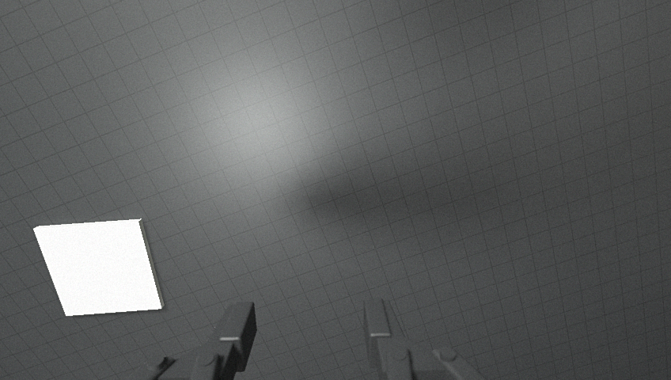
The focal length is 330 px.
(1) Depth to the tile at (100, 266), please.
Solution: Looks like 0.251 m.
(2) Along the viewing direction, how far away is pixel (366, 1)?
Solution: About 0.206 m.
(3) How far does the camera sit from pixel (445, 249)?
Solution: I'd say 0.262 m.
(4) please estimate depth for pixel (105, 15)
Solution: Estimated at 0.203 m.
(5) Give me the range from the camera to pixel (469, 355).
Solution: The camera is 0.296 m from pixel (469, 355).
(6) distance camera pixel (244, 294)
Solution: Pixel (244, 294) sits about 0.268 m away.
(7) Give the depth of pixel (108, 123) relative to the camera.
Solution: Around 0.223 m.
